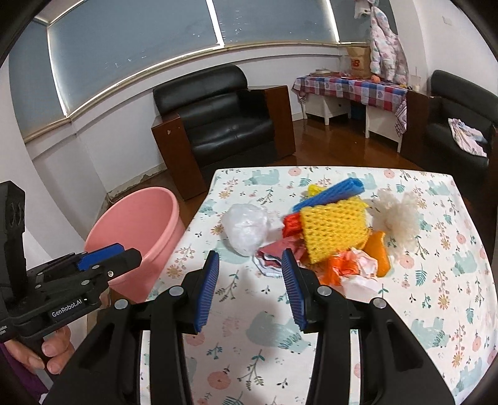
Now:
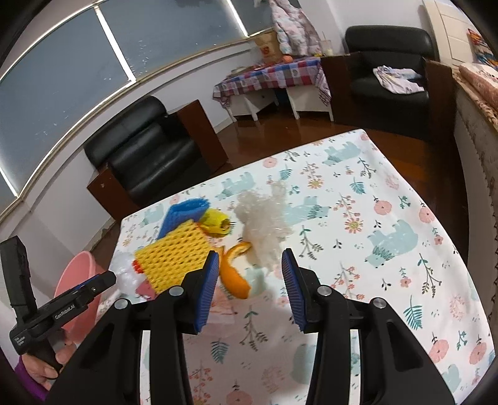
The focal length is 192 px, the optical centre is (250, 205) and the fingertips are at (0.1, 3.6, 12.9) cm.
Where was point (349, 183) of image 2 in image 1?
[442, 213]
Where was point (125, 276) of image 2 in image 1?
[246, 230]
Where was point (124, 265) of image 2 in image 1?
[252, 218]
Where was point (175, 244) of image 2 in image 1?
[342, 214]
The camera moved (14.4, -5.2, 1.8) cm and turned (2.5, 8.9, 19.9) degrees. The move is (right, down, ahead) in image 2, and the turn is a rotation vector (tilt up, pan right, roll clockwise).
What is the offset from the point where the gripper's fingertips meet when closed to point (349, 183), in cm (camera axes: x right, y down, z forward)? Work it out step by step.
Same point in image 1: (442, 213)
Lens distortion: too large to triangulate
Depth ≈ 22.3 cm
Right of the camera ≈ 12.8 cm
Down from the camera ≈ -2.9 cm
Offset = (right, down, depth) - fingertips = (12.8, -2.9, 22.3) - (0.1, 3.6, 12.9) = (12.7, -6.5, 9.4) cm
Would the fingertips close on that exact spot? no
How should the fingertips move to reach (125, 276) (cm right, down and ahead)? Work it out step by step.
Same point in image 1: (246, 230)
Lens distortion: too large to triangulate
Depth ≈ 20.5 cm
Right of the camera ≈ -16.7 cm
Down from the camera ≈ 9.5 cm
Offset = (right, down, depth) - fingertips = (-16.7, 9.5, 20.5) - (0.1, 3.6, 12.9) = (-16.8, 5.9, 7.6) cm
Would the fingertips close on that exact spot? no
